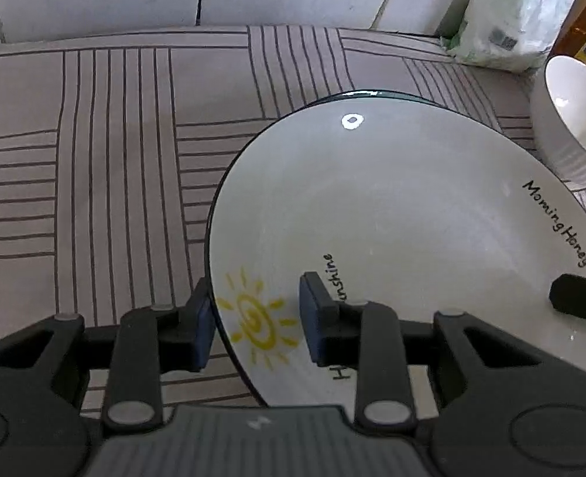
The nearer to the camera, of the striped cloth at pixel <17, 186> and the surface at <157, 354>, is the surface at <157, 354>.
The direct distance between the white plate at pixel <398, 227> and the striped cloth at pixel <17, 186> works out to 8.2 in.
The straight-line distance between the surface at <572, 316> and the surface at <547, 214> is 2.2 in.
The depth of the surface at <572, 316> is 7.1 in.
